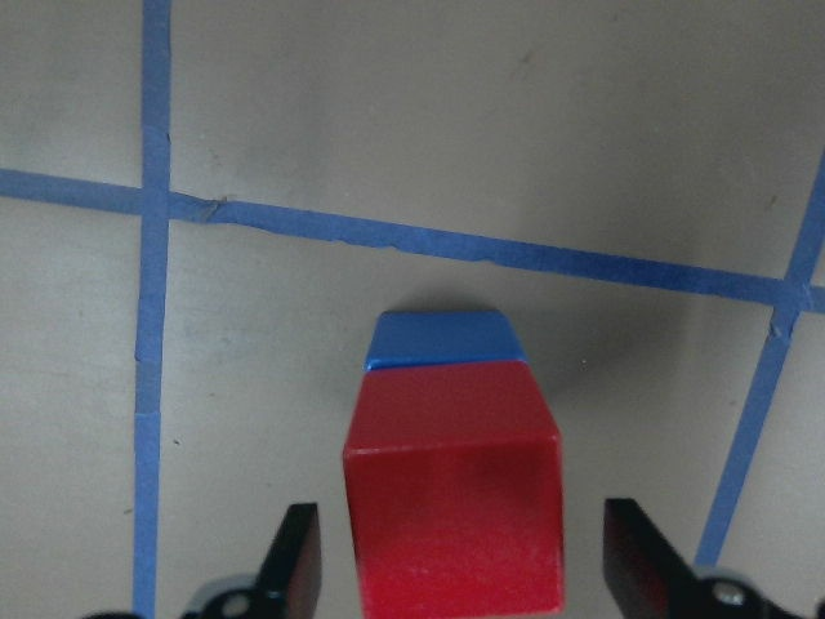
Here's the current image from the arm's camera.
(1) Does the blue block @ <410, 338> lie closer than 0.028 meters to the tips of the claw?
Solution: Nope.
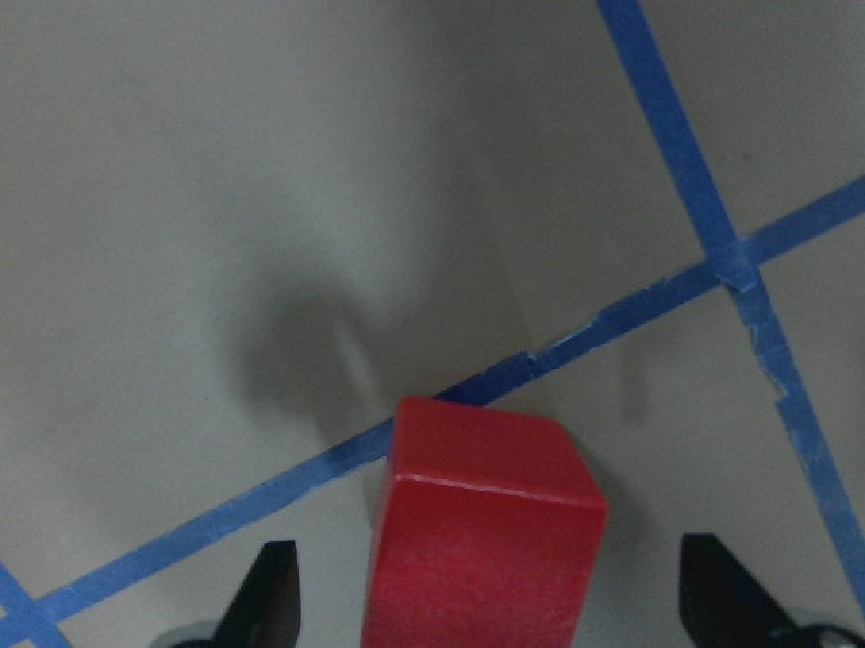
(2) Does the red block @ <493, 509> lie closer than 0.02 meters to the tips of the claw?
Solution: Nope.
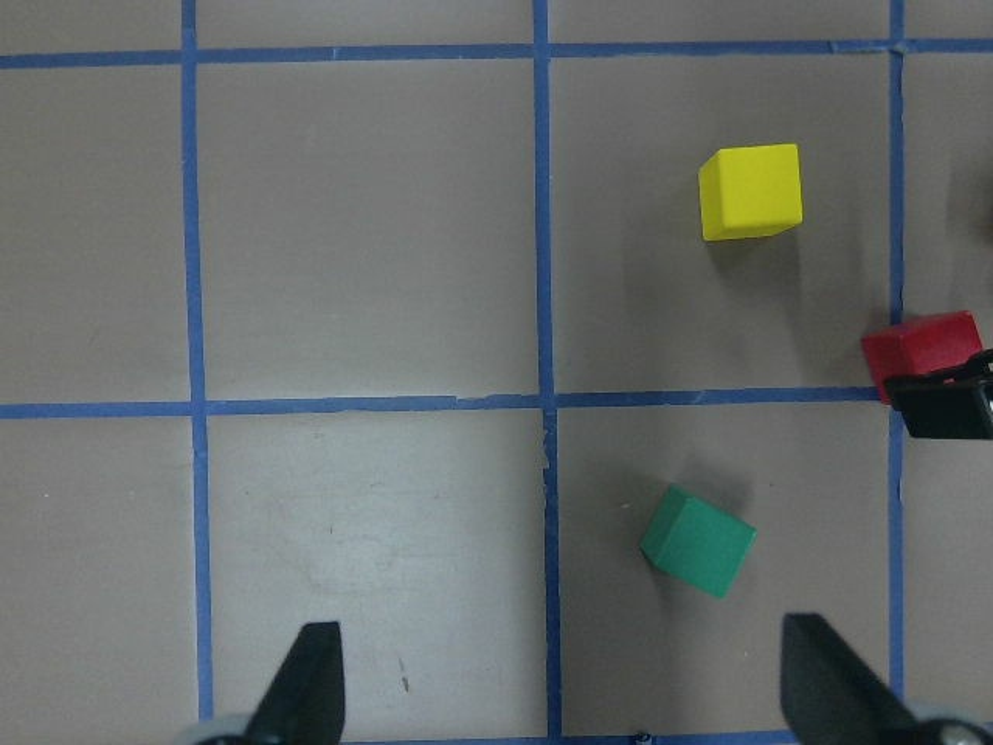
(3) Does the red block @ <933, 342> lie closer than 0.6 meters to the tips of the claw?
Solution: Yep.
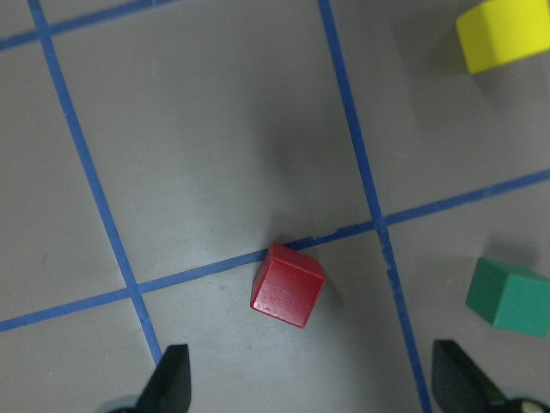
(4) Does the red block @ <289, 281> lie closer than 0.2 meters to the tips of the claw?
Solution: Yep.
